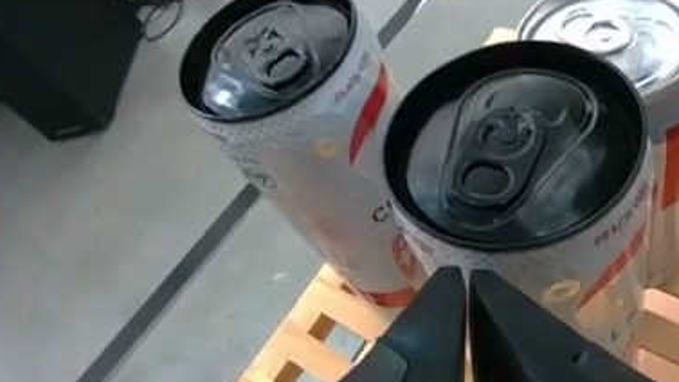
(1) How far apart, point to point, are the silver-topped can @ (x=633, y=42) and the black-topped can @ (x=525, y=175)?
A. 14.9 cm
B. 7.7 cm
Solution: B
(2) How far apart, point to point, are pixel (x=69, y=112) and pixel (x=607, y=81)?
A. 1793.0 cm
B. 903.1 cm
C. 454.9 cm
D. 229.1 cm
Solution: D
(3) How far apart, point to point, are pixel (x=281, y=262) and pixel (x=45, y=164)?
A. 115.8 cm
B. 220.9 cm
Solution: A
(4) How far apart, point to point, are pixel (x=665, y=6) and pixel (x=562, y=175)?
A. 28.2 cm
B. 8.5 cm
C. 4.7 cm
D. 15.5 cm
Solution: B
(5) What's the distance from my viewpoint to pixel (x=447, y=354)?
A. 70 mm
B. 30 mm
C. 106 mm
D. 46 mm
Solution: A
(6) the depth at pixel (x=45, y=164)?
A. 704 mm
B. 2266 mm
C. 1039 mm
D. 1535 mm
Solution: B
